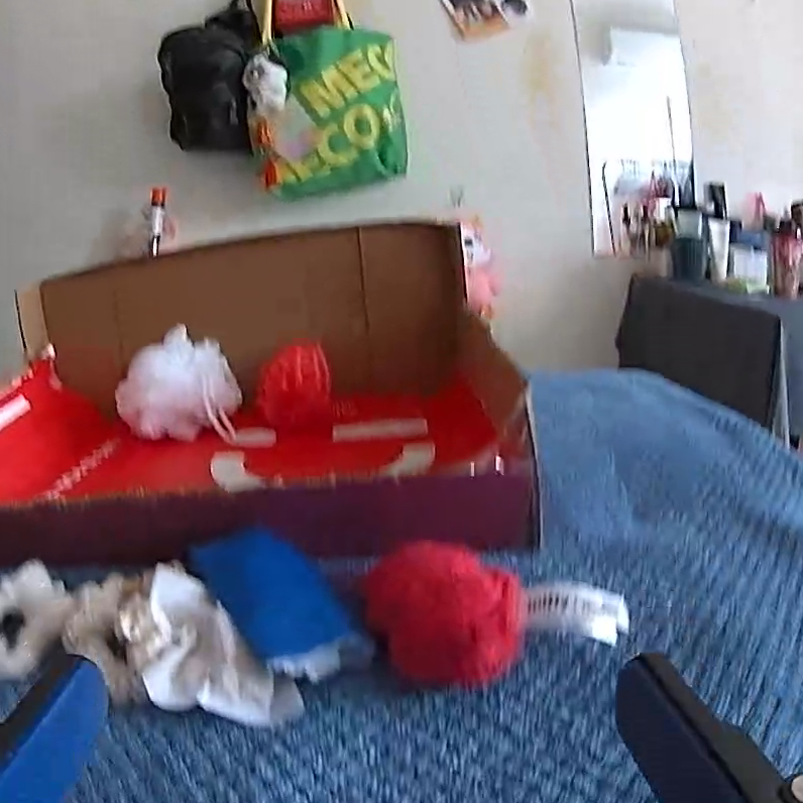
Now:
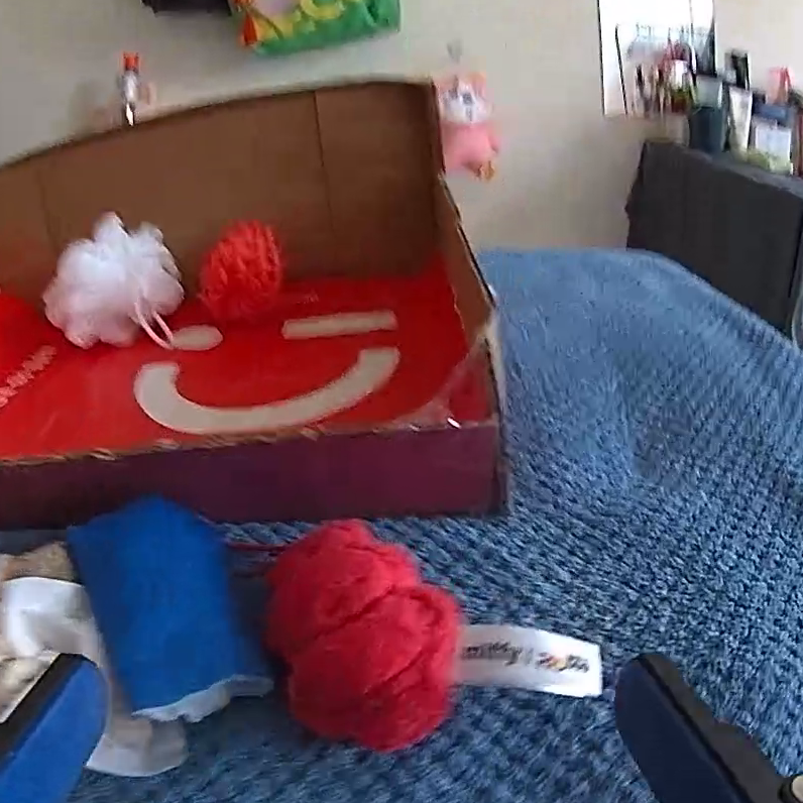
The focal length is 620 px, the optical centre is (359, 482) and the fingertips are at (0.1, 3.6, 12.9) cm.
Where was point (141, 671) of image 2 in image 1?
[269, 642]
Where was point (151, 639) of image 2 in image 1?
[274, 619]
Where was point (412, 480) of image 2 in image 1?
[468, 516]
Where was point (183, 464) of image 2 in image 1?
[285, 502]
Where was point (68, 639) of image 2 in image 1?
[198, 620]
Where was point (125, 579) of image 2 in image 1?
[247, 578]
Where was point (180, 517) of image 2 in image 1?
[283, 541]
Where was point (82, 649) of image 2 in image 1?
[211, 629]
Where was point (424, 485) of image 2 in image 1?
[477, 520]
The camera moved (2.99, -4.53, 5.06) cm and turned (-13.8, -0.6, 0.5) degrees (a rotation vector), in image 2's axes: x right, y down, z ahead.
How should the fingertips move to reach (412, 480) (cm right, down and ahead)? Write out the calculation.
Same point in image 1: (468, 516)
Lens distortion: small
Without the rotation = (468, 516) rotated by (13.8, 0.6, -0.5) degrees = (476, 364)
Disparity in y = 364 − 480 = -116 px
Pixels from centre = 364 − 482 = -118 px
Depth = (focal length × move down − pixels from centre × move ahead) ÷ disparity = (620 × (-4.53) − (-118) × 5.06) ÷ (-116) = (-2808.6 − (-597.08)) ÷ (-116) = -2211.52 ÷ (-116) = 19.1 cm
Right of the camera = (x − centre x) × depth ÷ focal length = (412 − 359) × 19.1 ÷ 620 = 1.6 cm
Down from the camera = (y − centre y) × depth ÷ focal length = (480 − 482) × 19.1 ÷ 620 = -0.1 cm
Offset = (right, down, depth) − fingertips = (1.6, -0.1, 19.1) − (0.1, 3.6, 12.9) = (1.5, -3.7, 6.2) cm
Between the fingers? no
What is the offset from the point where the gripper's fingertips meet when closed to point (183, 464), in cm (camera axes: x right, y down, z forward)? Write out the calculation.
Same point in image 1: (285, 502)
Lens distortion: small
Without the rotation = (285, 502) rotated by (13.8, 0.6, -0.5) degrees = (290, 351)
Disparity in y = 351 − 464 = -113 px
Pixels from centre = 351 − 482 = -131 px
Depth = (focal length × move down − pixels from centre × move ahead) ÷ disparity = (620 × (-4.53) − (-131) × 5.06) ÷ (-113) = (-2808.6 − (-662.86)) ÷ (-113) = -2145.74 ÷ (-113) = 19.0 cm
Right of the camera ≈ -5.6 cm
Down from the camera ≈ -0.6 cm
Offset = (right, down, depth) − fingertips = (-5.6, -0.6, 19.0) − (0.1, 3.6, 12.9) = (-5.7, -4.2, 6.1) cm
Between the fingers? no
